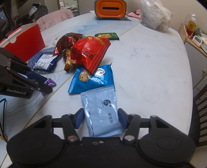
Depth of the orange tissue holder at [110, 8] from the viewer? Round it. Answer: approximately 16in
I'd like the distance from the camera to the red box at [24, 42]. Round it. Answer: approximately 9in
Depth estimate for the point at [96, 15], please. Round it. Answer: approximately 18in
